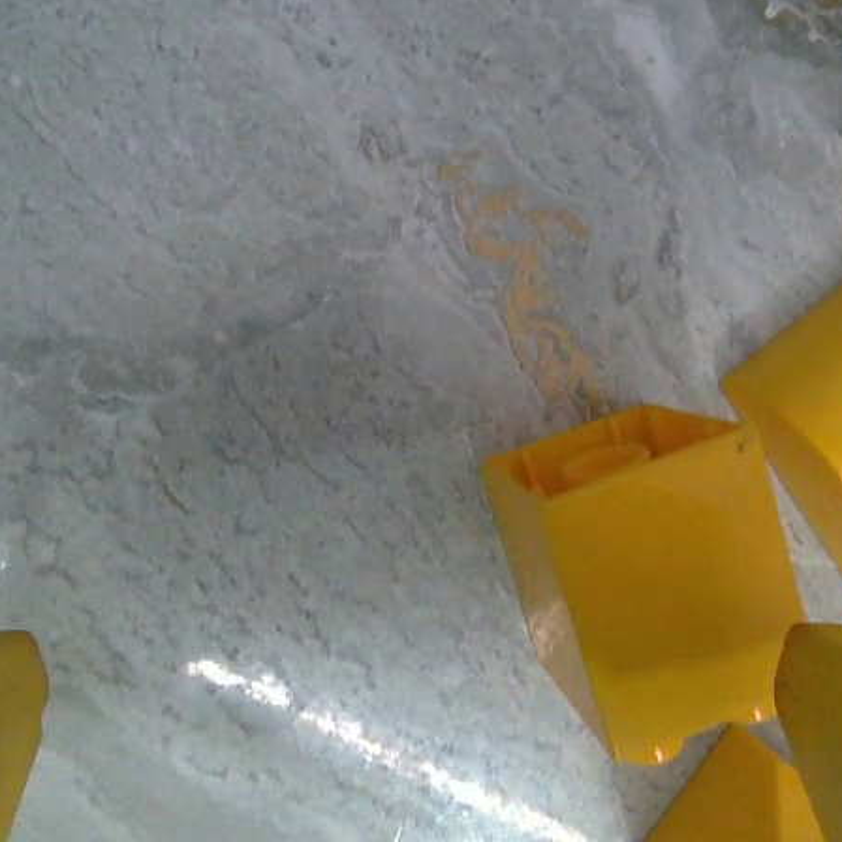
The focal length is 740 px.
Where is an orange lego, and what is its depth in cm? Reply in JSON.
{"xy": [636, 517], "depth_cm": 9.6}
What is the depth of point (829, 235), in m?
0.130
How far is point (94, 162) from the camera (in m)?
0.112
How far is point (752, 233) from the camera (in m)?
0.128
